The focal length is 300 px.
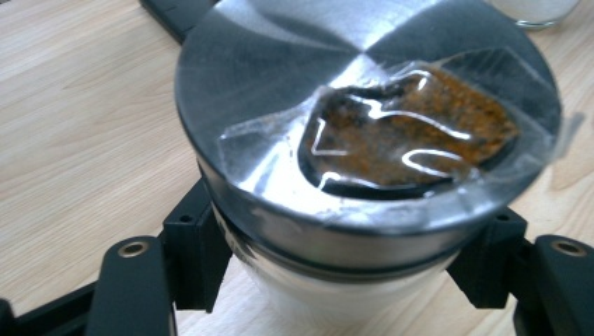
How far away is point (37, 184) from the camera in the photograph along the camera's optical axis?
179 millimetres

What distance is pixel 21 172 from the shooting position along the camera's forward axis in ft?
0.607

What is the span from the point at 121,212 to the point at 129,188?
0.049ft

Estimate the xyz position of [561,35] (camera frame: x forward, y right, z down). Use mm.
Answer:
(210, 185, -92)

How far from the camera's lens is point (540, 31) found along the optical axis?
0.213 meters

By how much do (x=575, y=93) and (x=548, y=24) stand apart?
0.055 meters

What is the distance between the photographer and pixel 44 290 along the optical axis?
0.144 m

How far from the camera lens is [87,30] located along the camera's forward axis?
27.0 cm

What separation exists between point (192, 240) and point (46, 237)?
14.0cm

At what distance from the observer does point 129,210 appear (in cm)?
16.5

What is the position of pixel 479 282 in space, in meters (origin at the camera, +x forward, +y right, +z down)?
(0.074, 0.045, 0.028)

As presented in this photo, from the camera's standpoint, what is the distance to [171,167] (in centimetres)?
17.9

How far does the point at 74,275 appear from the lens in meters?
0.147

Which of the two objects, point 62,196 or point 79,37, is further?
point 79,37

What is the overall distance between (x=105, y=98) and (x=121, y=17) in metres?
0.109

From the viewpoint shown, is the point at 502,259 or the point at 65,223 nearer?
the point at 502,259

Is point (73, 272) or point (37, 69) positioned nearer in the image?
point (73, 272)
